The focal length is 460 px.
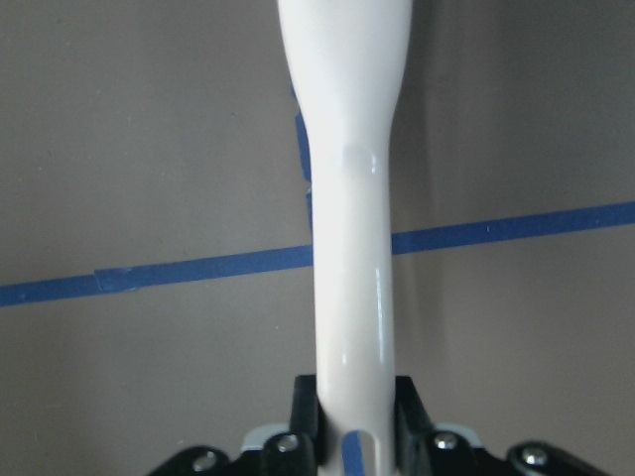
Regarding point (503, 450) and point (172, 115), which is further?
point (503, 450)

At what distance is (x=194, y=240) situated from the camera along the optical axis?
198mm

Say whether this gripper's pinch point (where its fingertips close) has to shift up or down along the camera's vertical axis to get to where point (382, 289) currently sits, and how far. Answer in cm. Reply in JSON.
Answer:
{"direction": "up", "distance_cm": 4.4}

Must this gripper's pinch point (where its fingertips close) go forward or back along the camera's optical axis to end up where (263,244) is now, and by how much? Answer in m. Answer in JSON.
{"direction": "forward", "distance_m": 0.039}

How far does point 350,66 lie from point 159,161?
0.322ft

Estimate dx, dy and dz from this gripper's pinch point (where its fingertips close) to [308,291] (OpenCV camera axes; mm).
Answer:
(-18, -35, 45)

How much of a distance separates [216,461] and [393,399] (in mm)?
56

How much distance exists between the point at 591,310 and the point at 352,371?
13.9cm

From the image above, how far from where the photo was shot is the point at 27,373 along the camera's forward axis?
216 millimetres

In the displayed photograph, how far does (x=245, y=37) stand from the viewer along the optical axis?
0.572 ft

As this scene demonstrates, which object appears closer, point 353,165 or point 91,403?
point 353,165

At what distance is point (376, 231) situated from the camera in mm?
131

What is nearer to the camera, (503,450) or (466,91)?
(466,91)

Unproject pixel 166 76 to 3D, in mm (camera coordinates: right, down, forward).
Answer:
(-61, -62, 179)

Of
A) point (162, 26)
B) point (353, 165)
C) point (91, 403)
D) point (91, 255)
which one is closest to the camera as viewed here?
point (353, 165)

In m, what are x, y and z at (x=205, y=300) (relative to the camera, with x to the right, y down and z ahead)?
(-0.053, 0.030, 0.206)

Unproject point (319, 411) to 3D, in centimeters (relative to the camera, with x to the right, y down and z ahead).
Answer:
(-0.1, 5.2, 13.6)

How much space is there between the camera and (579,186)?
0.634 feet

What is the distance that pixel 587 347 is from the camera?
0.21 metres

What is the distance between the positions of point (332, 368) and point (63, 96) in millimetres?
150

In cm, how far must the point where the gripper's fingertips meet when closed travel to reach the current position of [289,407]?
7.1

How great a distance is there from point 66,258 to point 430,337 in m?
0.17

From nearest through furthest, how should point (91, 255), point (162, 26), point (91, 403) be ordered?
1. point (162, 26)
2. point (91, 255)
3. point (91, 403)

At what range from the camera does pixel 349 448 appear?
134 millimetres

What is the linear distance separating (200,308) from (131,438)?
81mm

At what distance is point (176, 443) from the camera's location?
0.745 ft

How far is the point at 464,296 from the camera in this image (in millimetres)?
206
